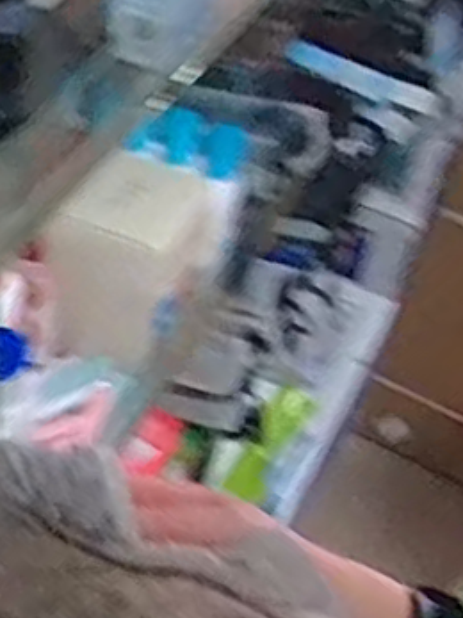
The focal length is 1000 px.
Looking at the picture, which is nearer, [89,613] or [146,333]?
[89,613]

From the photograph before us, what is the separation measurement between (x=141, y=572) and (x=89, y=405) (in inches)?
10.62

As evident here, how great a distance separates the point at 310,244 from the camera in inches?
44.21

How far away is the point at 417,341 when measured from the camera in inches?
70.79

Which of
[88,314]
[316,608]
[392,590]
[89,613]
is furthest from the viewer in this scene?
[88,314]

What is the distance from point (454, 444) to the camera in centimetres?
196.0

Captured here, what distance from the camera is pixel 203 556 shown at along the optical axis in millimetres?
354

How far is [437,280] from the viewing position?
5.540 ft

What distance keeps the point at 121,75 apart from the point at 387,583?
0.27 metres

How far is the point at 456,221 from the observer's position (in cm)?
159.0

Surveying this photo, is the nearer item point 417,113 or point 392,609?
point 392,609

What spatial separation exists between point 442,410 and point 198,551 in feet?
5.32

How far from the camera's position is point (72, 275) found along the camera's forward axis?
2.061 ft

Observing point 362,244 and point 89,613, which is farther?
point 362,244

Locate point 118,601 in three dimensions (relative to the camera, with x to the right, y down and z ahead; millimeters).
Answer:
(-38, 98, 329)

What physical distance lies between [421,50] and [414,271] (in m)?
0.44

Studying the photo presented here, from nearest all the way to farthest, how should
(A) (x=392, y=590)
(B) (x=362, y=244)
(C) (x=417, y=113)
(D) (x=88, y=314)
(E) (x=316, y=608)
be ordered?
(E) (x=316, y=608) < (A) (x=392, y=590) < (D) (x=88, y=314) < (C) (x=417, y=113) < (B) (x=362, y=244)

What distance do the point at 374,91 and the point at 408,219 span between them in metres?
0.68

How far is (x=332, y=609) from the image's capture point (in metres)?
0.38

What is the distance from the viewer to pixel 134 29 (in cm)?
47.4

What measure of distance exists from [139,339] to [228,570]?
309 millimetres

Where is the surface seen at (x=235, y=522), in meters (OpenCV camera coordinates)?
(0.002, 0.080, 0.370)

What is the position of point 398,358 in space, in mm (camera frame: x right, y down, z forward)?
(297, 92, 1834)
